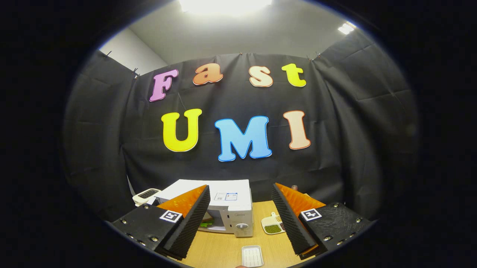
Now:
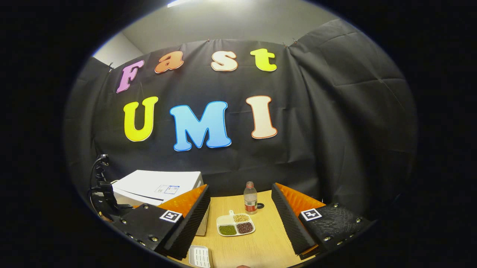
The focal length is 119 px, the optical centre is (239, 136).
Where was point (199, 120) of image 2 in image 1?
[243, 133]
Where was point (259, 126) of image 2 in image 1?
[295, 138]
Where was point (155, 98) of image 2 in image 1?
[199, 110]
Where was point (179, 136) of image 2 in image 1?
[224, 147]
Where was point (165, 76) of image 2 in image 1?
[205, 88]
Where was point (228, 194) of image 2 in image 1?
[266, 199]
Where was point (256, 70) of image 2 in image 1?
[289, 86]
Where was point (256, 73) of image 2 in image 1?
[289, 88]
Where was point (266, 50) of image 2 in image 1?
[294, 65]
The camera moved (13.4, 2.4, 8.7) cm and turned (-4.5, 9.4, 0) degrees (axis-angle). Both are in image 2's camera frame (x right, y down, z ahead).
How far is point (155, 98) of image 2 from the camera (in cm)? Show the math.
Match in image 1: (199, 110)
Lens distortion: too large to triangulate
Depth: about 56.5 cm
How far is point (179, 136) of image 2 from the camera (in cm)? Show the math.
Match in image 1: (224, 147)
Lens distortion: too large to triangulate
Depth: about 61.9 cm
